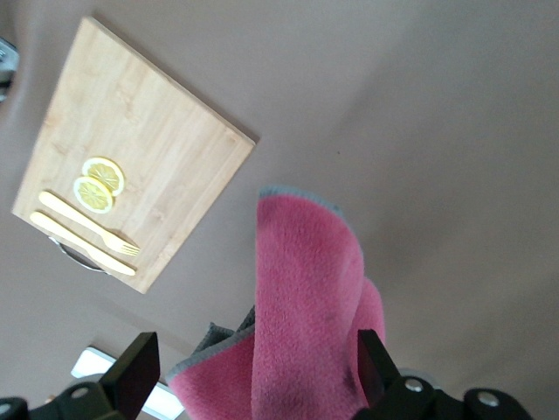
The straight-line distance between the gripper tips and the magenta-red cloth at [288, 367] is 0.9 in.
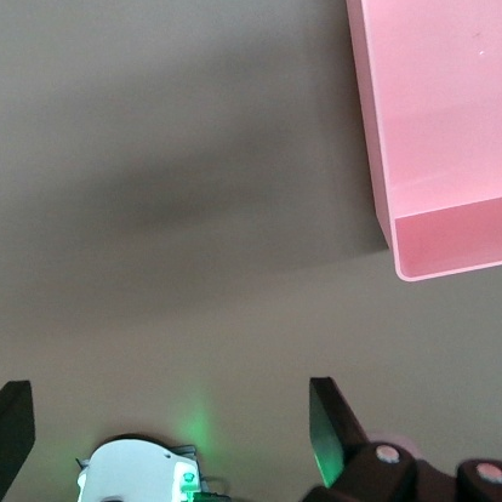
The straight-line distance between the gripper tips and the pink bin at [469, 10] is 16.5 in.
